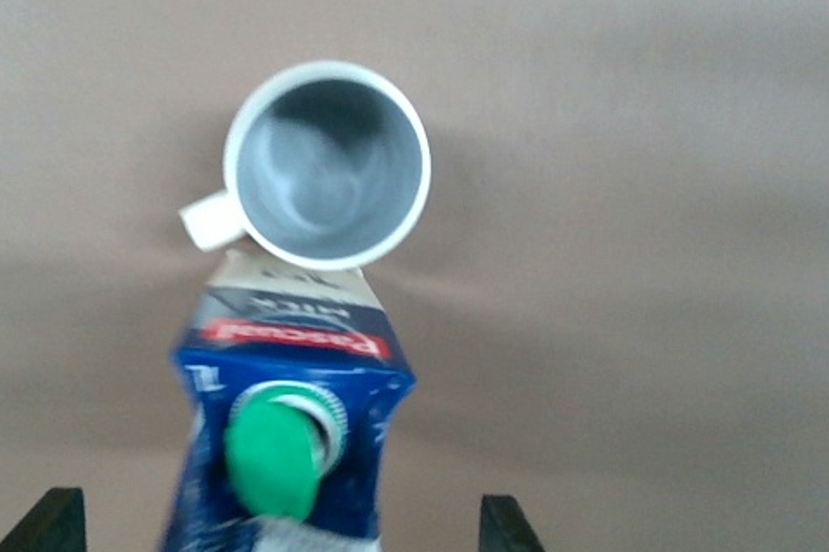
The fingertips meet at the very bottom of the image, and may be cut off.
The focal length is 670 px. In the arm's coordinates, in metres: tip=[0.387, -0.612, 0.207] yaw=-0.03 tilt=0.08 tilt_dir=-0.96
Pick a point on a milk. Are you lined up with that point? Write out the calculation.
Milk: pixel (286, 461)
Where the gripper would land: (284, 496)
Offset right in the picture ≈ 0.001 m
Offset up in the picture ≈ 0.010 m
Picture right, in the arm's axes = (cos(yaw), sin(yaw)) = (cos(-0.03), sin(-0.03)) = (1.000, -0.030)
Picture up, in the arm's axes = (-sin(yaw), cos(yaw)) = (0.030, 1.000)
Move = offset right × picture right + offset up × picture up = 0.001 × (1.000, -0.030) + 0.010 × (0.030, 1.000) = (0.001, 0.010) m
New position = tip + move = (0.387, -0.612) + (0.001, 0.010) = (0.388, -0.602) m
Length of the move = √(0.001² + 0.010²) = 0.010 m
Lined up (within 0.02 m)? 0.010 < 0.02, so yes
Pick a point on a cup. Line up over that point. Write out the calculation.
Cup: pixel (326, 166)
Where the gripper would land: (284, 496)
Offset right in the picture ≈ 0.022 m
Offset up in the picture ≈ 0.090 m
Picture right, in the arm's axes = (cos(yaw), sin(yaw)) = (cos(-0.03), sin(-0.03)) = (1.000, -0.030)
Picture up, in the arm's axes = (-sin(yaw), cos(yaw)) = (0.030, 1.000)
Move = offset right × picture right + offset up × picture up = 0.022 × (1.000, -0.030) + 0.090 × (0.030, 1.000) = (0.025, 0.089) m
New position = tip + move = (0.387, -0.612) + (0.025, 0.089) = (0.412, -0.523) m
Length of the move = √(0.025² + 0.089²) = 0.092 m
Lined up already (within 0.02 m)? 0.092 ≥ 0.02, so no
